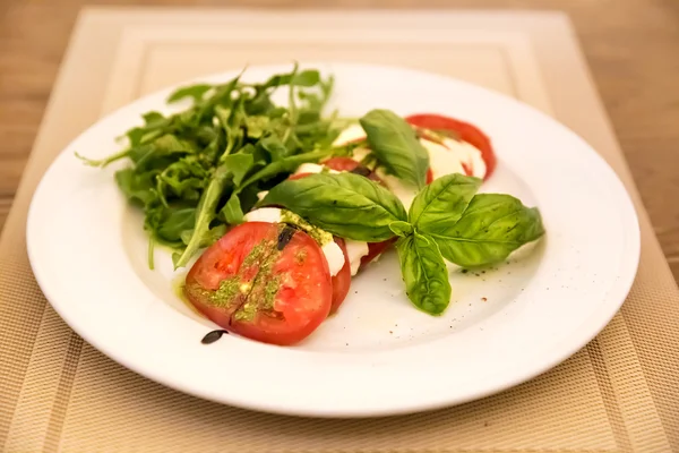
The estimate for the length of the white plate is 25.3 cm.
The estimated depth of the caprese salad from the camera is 49.2 cm.
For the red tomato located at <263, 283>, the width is 6.0 cm.
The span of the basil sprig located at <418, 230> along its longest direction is 12.2 cm.
